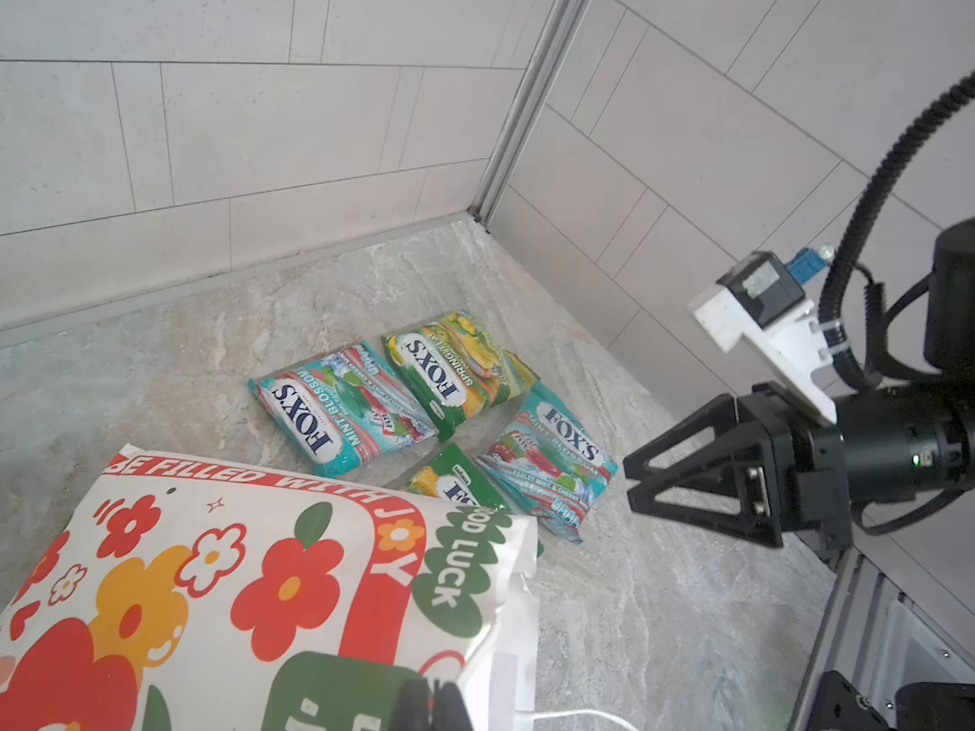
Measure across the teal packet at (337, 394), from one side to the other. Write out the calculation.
True size ≈ 12.5 cm
Opposite edges: (321, 355), (365, 462)
Size in pixels = √((365 − 321)² + (462 − 355)²) = 116 px
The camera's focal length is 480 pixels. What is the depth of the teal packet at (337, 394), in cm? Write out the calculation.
Distance = focal length × true size ÷ size in pixels = 480 × 12.5 ÷ 116 = 51.7 cm
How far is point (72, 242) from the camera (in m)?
0.45
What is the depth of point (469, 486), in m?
0.50
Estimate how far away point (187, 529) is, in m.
0.21
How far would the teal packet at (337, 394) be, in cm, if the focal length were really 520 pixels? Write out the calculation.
Distance = focal length × true size ÷ size in pixels = 520 × 12.5 ÷ 116 = 56.0 cm
